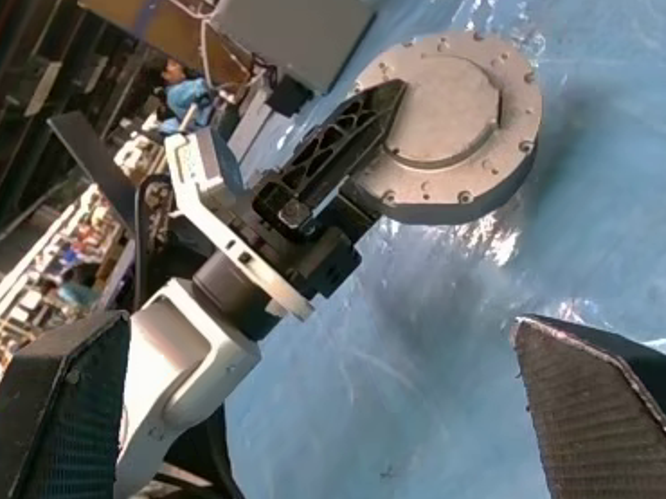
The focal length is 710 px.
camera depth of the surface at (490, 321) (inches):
12.2
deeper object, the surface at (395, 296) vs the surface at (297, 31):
surface at (297, 31)
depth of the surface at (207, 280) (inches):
13.1
